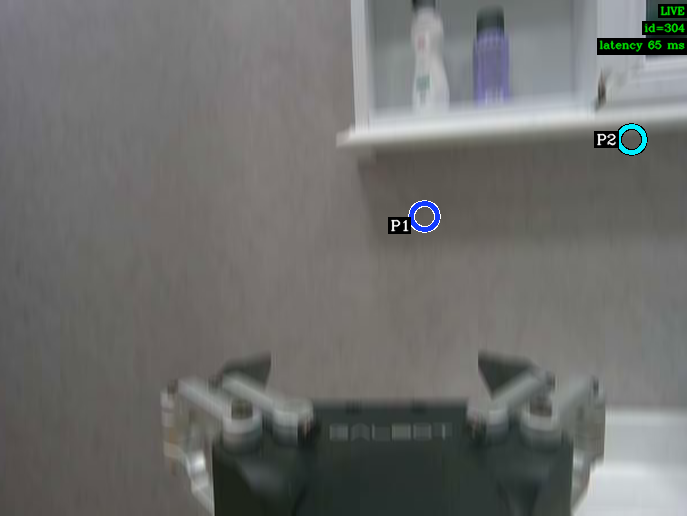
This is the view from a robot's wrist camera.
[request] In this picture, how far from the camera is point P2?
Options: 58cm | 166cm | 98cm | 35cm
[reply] 58cm
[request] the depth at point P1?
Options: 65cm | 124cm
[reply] 65cm
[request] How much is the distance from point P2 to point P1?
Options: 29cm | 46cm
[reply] 29cm
